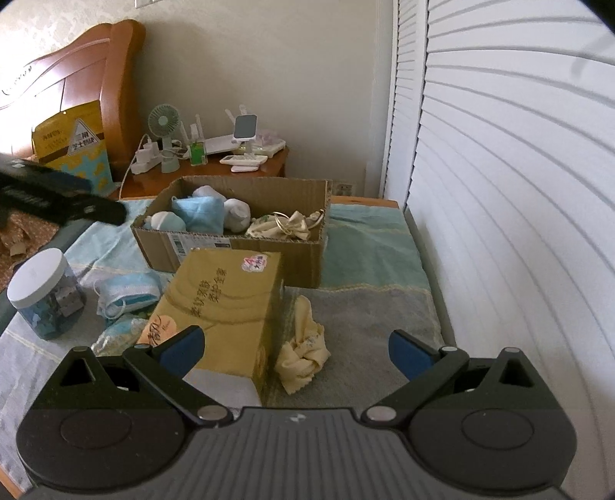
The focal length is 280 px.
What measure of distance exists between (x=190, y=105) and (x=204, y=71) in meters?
0.139

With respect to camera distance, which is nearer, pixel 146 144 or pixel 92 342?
pixel 92 342

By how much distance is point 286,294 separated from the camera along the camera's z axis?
0.302 metres

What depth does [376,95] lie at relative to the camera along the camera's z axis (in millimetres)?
776

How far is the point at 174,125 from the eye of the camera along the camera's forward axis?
0.719 m

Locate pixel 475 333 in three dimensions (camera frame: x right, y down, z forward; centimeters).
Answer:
(16.1, 6.2, 21.9)

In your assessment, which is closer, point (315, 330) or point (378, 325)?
point (315, 330)

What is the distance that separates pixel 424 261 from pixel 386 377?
0.718 feet

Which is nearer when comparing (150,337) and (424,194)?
(150,337)

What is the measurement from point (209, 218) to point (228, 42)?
790 millimetres

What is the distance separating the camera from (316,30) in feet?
2.222

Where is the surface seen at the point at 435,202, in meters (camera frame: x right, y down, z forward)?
(0.183, -0.083, 0.344)

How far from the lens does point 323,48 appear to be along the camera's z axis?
0.715 metres

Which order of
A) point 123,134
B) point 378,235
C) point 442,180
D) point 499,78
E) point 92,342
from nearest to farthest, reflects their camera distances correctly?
point 499,78 → point 92,342 → point 442,180 → point 378,235 → point 123,134

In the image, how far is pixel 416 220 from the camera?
1.418 feet

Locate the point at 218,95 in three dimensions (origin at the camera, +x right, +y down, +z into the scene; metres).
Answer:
(-0.275, -0.588, 0.842)

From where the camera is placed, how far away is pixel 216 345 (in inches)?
7.29

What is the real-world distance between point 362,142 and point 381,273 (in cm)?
73.2

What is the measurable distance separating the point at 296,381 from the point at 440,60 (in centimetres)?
41.6

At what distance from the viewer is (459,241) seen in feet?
0.890

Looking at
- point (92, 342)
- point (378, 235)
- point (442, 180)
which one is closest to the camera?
point (92, 342)

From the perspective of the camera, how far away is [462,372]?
0.242ft

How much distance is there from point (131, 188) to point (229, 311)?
2.348ft
